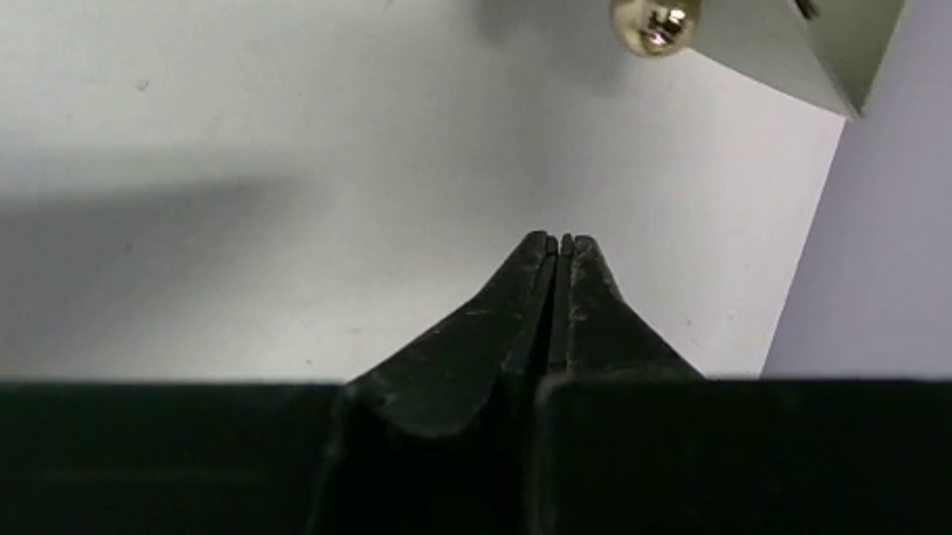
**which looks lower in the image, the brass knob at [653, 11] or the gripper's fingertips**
The gripper's fingertips are lower in the image.

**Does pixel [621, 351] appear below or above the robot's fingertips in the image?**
In the image, pixel [621, 351] is below the robot's fingertips.

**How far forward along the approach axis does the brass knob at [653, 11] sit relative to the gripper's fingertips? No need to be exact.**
0.07 m or so.

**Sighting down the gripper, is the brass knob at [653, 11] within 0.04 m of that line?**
yep

